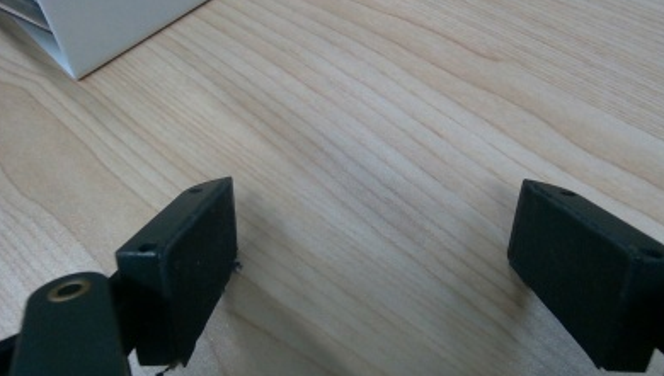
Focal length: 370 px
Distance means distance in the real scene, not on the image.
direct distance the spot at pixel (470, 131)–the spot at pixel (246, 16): 0.100 meters
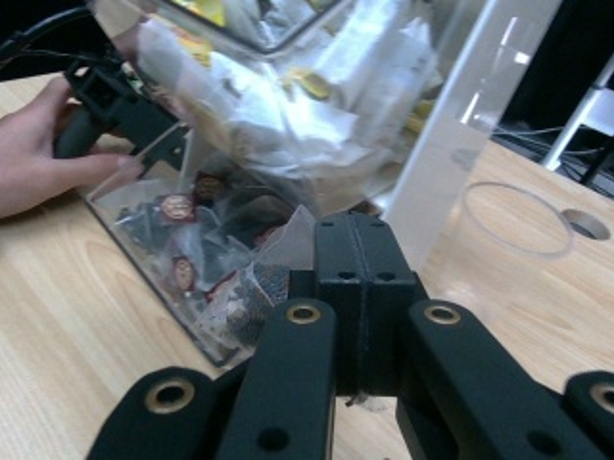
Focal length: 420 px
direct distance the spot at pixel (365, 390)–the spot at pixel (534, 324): 0.289 meters
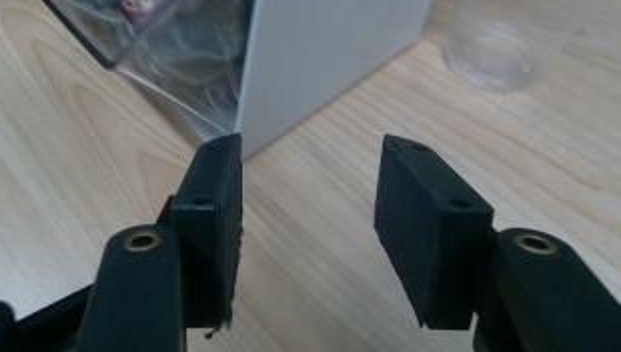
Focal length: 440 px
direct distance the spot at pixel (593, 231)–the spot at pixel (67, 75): 0.251 meters
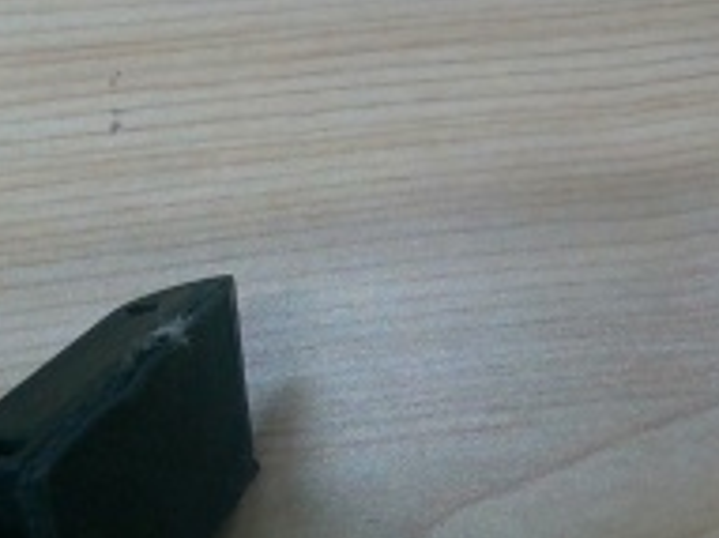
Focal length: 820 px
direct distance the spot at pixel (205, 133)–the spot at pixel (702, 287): 0.096 meters
